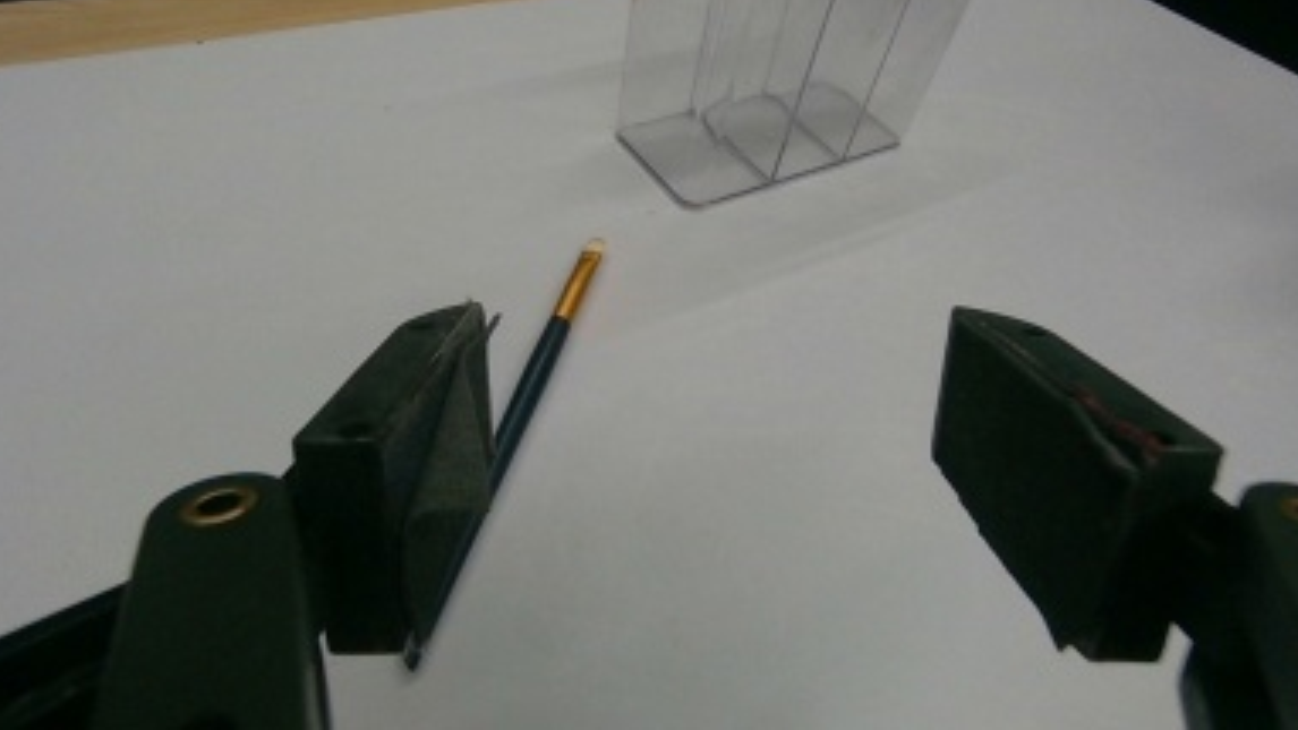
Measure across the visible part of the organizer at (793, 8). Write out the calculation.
Physical span ≈ 13.1 cm
Opposite edges: (626, 61), (939, 61)
Apparent span = 939 - 626 = 313 px
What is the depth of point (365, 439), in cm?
6.7
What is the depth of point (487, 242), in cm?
26.2
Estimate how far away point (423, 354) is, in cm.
8.5
